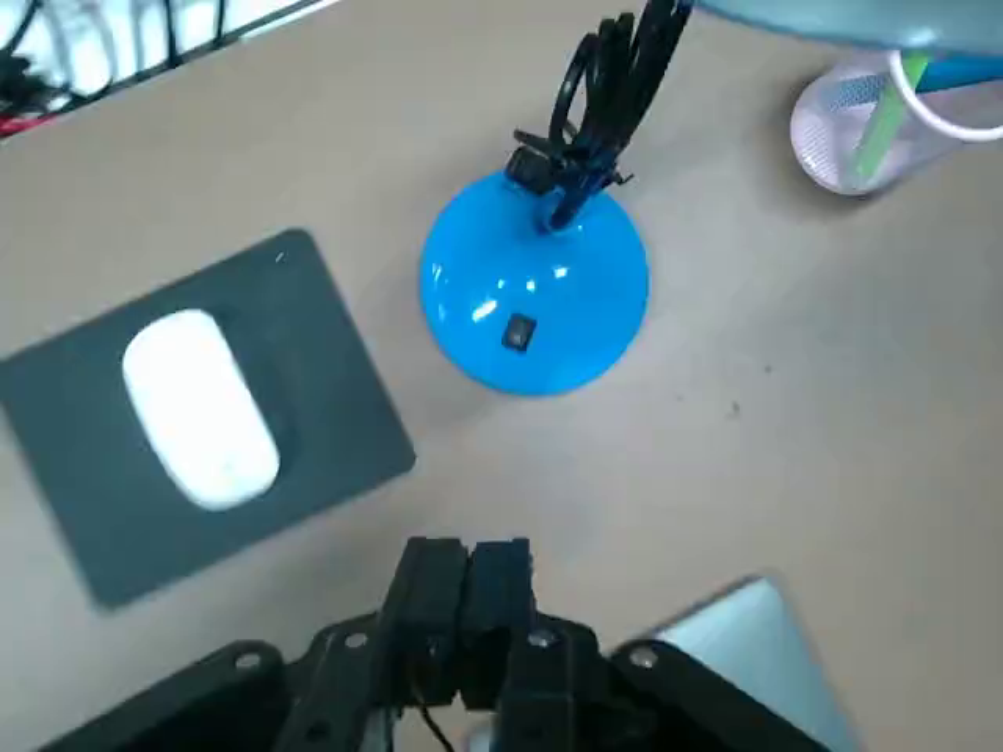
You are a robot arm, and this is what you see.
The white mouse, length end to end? 11.4 centimeters.
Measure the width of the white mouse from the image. 5.9 centimeters.
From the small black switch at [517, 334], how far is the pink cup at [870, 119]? 22.6 centimeters.
